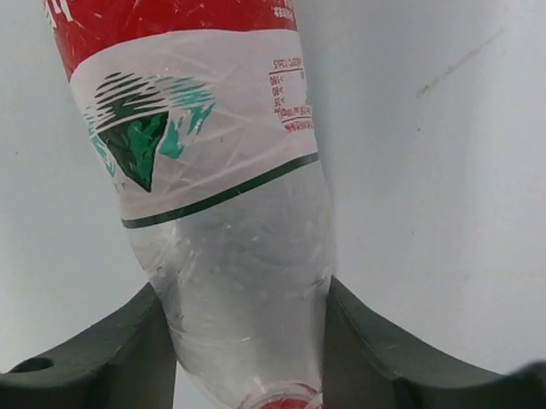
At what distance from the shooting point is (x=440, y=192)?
0.544 ft

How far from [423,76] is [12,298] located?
17.9 centimetres

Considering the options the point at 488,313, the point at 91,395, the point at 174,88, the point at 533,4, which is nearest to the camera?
the point at 91,395

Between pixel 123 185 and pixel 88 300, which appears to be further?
pixel 88 300

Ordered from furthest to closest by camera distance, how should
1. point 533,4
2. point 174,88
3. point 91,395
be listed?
point 533,4 → point 174,88 → point 91,395

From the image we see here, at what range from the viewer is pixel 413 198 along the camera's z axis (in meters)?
0.17

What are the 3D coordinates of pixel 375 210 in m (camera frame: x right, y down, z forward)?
(0.037, 0.002, 0.168)

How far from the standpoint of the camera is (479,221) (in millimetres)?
168

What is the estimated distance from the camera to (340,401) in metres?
0.10

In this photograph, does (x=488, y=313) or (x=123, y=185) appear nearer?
(x=123, y=185)

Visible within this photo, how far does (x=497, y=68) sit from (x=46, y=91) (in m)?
0.16

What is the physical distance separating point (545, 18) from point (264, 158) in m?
0.11

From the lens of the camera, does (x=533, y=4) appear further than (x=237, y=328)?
Yes

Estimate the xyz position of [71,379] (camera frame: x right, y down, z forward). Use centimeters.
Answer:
(-2.8, 2.5, 6.2)

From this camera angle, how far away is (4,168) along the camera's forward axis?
0.552 feet

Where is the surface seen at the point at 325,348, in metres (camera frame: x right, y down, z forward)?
(0.014, 0.038, 0.119)

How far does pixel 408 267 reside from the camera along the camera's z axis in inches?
6.78

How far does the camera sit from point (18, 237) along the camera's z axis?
17.4cm

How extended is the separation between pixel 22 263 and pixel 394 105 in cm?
15.3

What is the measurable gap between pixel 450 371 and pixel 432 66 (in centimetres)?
11.6

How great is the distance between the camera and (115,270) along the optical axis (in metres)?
0.18

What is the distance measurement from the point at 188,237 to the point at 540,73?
13.0 centimetres

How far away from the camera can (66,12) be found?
0.10 meters
